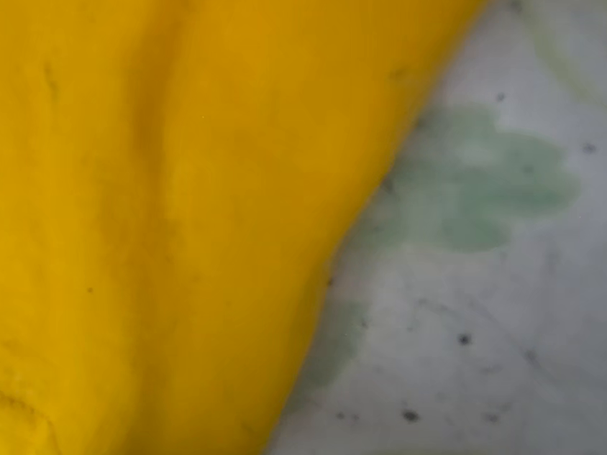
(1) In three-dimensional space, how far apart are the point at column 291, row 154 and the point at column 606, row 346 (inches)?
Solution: 2.0
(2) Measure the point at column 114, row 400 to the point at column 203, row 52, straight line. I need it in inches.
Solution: 2.3
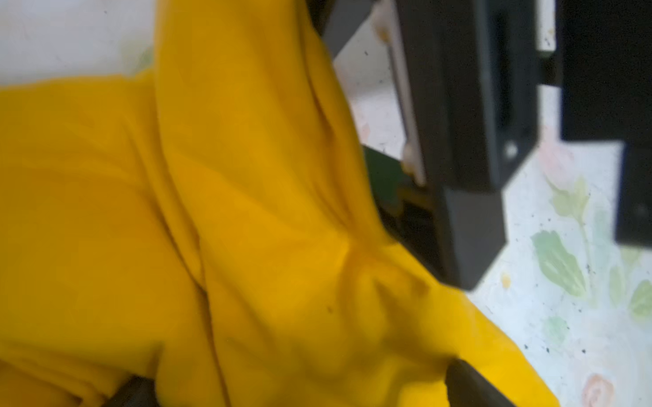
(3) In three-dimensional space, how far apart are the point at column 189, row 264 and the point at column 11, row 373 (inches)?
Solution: 2.1
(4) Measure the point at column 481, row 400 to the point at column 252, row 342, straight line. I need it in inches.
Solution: 2.5
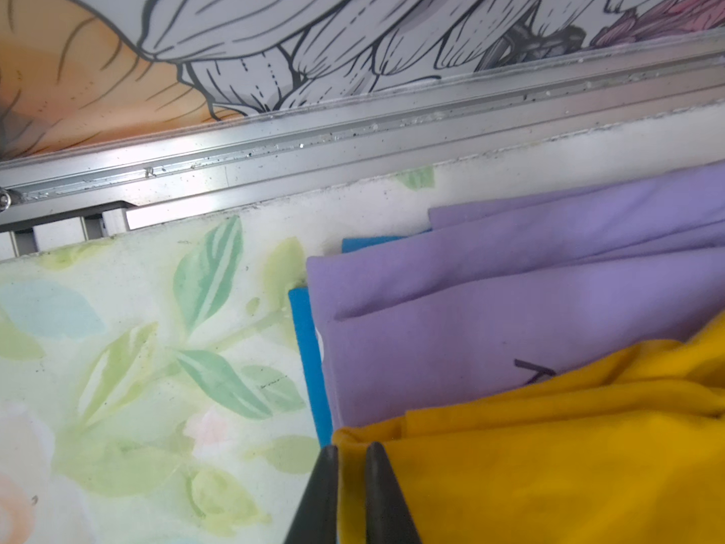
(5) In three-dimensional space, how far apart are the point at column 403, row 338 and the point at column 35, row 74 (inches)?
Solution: 6.4
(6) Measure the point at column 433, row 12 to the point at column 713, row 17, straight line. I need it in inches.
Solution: 8.6
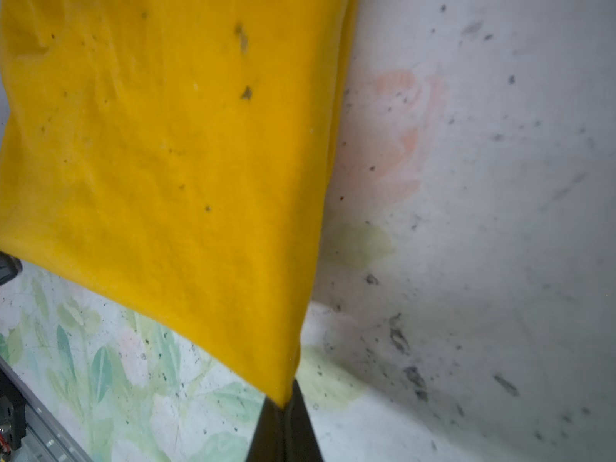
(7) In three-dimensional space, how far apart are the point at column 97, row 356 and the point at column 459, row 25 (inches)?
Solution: 10.7
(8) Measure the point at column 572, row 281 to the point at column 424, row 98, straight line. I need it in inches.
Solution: 2.6
